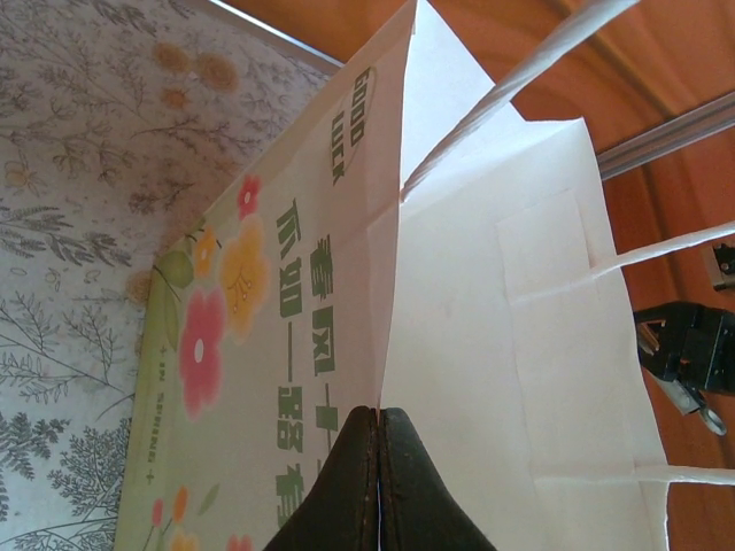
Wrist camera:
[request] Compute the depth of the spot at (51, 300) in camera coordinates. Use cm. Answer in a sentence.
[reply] The depth is 27.7 centimeters.
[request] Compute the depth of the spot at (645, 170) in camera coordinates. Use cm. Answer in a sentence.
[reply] The depth is 72.9 centimeters.
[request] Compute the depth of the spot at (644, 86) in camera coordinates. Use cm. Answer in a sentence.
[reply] The depth is 61.9 centimeters.
